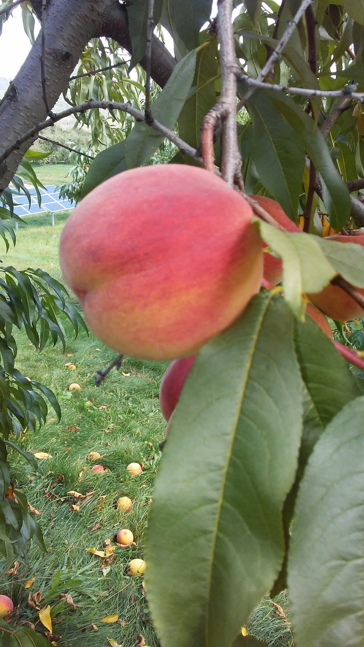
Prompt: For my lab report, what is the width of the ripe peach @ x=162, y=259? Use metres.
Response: Around 0.077 metres across.

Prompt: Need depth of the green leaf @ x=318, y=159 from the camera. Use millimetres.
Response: Depth: 359 millimetres.

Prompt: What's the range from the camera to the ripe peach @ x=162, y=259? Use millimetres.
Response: Roughly 253 millimetres from the viewpoint.

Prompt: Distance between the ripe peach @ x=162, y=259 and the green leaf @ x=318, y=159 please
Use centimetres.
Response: I'd say 15.3 centimetres.

